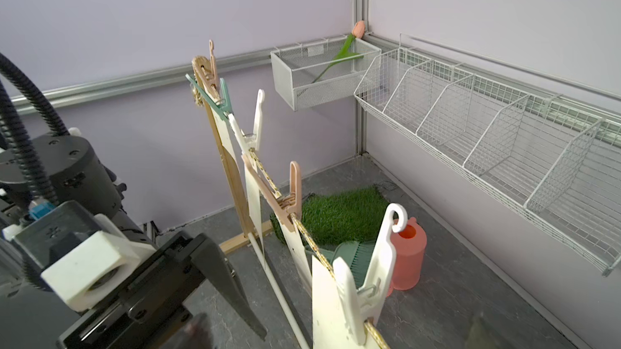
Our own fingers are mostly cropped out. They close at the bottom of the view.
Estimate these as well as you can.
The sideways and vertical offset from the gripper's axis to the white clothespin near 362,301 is 1 centimetre to the right and 4 centimetres down.
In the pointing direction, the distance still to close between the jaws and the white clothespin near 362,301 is 4 centimetres.
